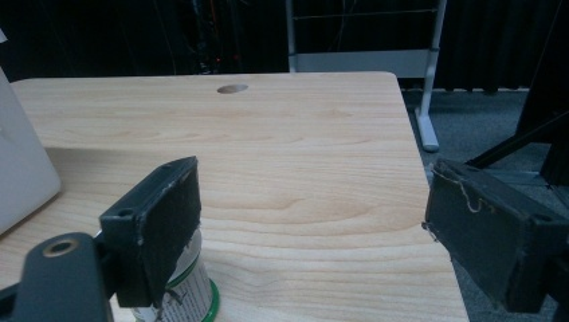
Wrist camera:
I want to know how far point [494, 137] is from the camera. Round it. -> 154 centimetres.
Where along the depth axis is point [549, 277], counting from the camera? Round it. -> About 6 centimetres from the camera.
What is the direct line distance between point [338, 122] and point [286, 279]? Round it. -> Around 21 centimetres.
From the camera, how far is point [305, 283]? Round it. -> I'd estimate 15 centimetres.
